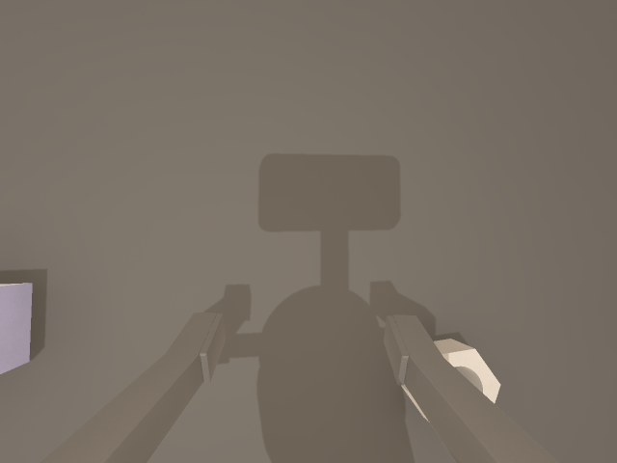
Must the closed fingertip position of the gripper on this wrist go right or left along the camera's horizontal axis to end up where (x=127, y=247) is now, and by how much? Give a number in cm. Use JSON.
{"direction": "left", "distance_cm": 8.8}

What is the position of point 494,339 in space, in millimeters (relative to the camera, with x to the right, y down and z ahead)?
(107, 62, 179)

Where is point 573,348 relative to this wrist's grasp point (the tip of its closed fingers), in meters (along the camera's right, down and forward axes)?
(0.159, 0.032, 0.064)

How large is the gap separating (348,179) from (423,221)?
0.050 meters

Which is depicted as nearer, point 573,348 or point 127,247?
point 127,247

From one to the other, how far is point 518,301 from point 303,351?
0.425 ft

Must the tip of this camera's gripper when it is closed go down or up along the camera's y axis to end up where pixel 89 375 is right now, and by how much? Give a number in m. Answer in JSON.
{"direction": "down", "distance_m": 0.031}

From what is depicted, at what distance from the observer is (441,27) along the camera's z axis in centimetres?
19.1

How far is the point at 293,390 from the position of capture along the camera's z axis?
0.525 ft

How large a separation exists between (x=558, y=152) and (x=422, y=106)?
0.307ft

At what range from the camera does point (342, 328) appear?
0.166m

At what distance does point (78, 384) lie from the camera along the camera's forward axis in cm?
14.6

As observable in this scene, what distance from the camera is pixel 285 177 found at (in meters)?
0.169

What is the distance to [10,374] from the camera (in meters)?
0.143

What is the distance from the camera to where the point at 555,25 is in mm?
204

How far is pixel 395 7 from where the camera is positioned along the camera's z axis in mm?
188

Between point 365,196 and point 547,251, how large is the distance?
118 millimetres

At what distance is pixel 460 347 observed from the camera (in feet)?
0.519

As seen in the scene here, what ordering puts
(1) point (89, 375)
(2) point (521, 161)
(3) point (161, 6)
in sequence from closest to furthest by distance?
(1) point (89, 375)
(3) point (161, 6)
(2) point (521, 161)

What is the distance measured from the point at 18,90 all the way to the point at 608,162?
34.1cm

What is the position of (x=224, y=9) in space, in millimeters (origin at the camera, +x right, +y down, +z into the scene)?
(-47, -123, 172)

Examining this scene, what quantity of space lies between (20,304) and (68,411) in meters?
0.054

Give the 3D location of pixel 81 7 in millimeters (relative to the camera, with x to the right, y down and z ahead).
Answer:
(-118, -116, 161)

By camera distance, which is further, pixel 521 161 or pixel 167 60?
pixel 521 161

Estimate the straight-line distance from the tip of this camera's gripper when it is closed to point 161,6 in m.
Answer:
0.182

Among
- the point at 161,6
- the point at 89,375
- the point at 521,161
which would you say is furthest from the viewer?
the point at 521,161

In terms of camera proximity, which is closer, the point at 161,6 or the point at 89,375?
the point at 89,375
